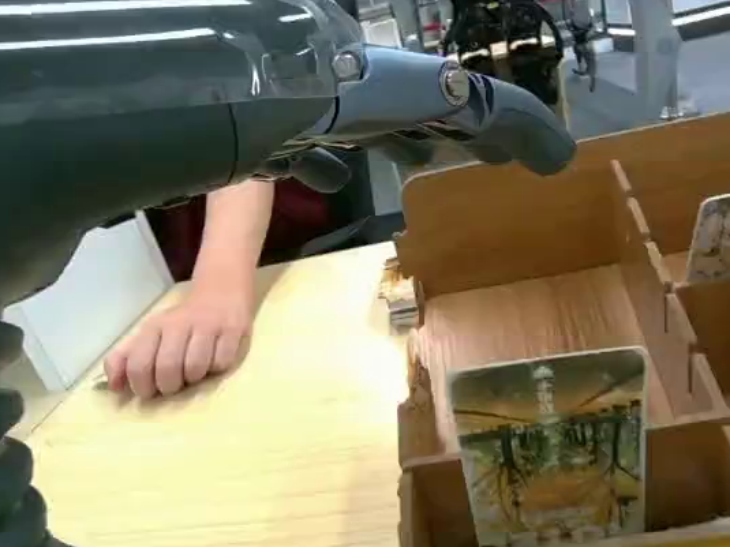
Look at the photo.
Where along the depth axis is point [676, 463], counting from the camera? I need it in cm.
It's roughly 16.4 cm from the lens.
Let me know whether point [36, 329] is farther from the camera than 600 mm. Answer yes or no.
No.
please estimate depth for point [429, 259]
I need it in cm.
27.3 cm or so.
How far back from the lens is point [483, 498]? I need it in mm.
Roughly 174 mm from the viewpoint.
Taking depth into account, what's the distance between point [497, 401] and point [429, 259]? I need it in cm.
12.4 cm
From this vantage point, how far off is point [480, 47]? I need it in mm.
Somewhere near 1994 mm.
